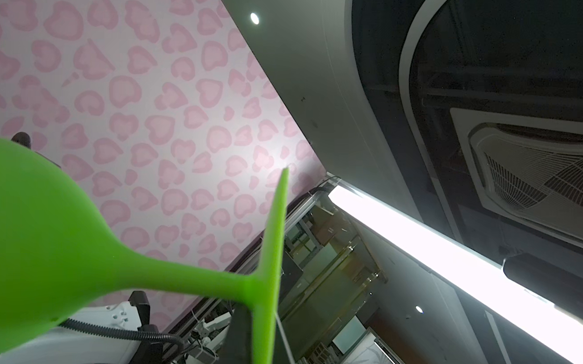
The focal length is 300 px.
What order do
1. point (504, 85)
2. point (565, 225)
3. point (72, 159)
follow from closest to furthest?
point (72, 159) → point (504, 85) → point (565, 225)

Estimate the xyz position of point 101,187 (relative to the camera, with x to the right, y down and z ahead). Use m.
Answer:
(-0.460, 0.012, 0.671)

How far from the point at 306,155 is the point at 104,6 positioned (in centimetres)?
63.5

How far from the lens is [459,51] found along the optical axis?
1.964m

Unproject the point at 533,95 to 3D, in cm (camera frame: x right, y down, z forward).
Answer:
(125.5, -43.8, 173.4)

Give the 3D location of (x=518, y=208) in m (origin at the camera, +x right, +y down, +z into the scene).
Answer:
(1.492, 0.150, 2.264)

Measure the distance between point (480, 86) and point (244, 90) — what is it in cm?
176.6

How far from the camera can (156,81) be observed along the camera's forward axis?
661 millimetres

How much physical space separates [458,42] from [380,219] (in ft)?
5.480

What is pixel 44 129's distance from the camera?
575mm

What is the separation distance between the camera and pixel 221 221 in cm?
85.8

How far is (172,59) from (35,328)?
69.6 centimetres

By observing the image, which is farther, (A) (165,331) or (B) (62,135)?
(A) (165,331)

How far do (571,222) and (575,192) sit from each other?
254mm

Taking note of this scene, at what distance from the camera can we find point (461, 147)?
7.259 feet

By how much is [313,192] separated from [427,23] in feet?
4.158

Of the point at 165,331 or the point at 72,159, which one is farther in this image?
the point at 165,331

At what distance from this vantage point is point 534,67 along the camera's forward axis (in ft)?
5.710

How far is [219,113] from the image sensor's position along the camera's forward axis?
0.765 metres

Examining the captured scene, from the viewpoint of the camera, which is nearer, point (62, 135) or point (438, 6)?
point (62, 135)

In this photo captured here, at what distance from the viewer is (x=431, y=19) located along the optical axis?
1623mm

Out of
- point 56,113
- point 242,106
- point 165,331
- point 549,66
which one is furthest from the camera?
point 549,66

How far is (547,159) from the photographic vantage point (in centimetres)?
182.4
